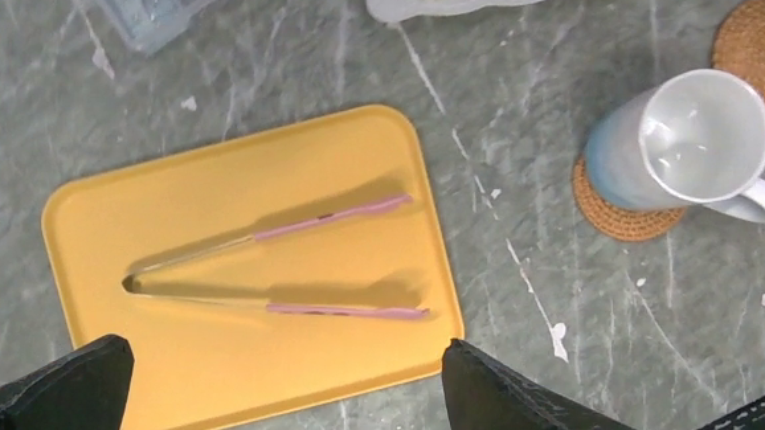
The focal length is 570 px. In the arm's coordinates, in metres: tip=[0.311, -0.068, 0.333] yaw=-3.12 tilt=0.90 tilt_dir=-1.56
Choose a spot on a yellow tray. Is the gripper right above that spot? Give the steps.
Yellow tray: at (240, 365)
Spot straight below the gripper: (298, 305)
Offset right in the image ≈ -0.047 m
Offset up in the image ≈ -0.050 m
Image right, in the arm's axes = (cos(yaw), sin(yaw)) = (cos(-3.12), sin(-3.12)) = (-1.000, -0.022)
Image up, in the arm's axes = (-sin(yaw), cos(yaw)) = (0.022, -1.000)
Move = offset right * image right + offset up * image up = -0.047 * (-1.000, -0.022) + (-0.050) * (0.022, -1.000) = (0.046, 0.051) m
Target = tip + move = (0.311, -0.068) + (0.046, 0.051) = (0.357, -0.017) m
Length of the move = sqrt(0.046^2 + 0.051^2) = 0.069 m
Lined up (within 0.02 m)? 0.069 >= 0.02, so no
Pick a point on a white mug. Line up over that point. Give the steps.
White mug: at (680, 147)
Spot straight below the gripper: (298, 305)
Offset right in the image ≈ 0.292 m
Offset up in the image ≈ 0.123 m
Image right, in the arm's axes = (cos(yaw), sin(yaw)) = (cos(-3.12), sin(-3.12)) = (-1.000, -0.022)
Image up, in the arm's axes = (-sin(yaw), cos(yaw)) = (0.022, -1.000)
Move = offset right * image right + offset up * image up = 0.292 * (-1.000, -0.022) + 0.123 * (0.022, -1.000) = (-0.289, -0.129) m
Target = tip + move = (0.311, -0.068) + (-0.289, -0.129) = (0.022, -0.197) m
Length of the move = sqrt((-0.289)^2 + (-0.129)^2) = 0.316 m
Lined up before moving (within 0.02 m)? 0.316 >= 0.02, so no
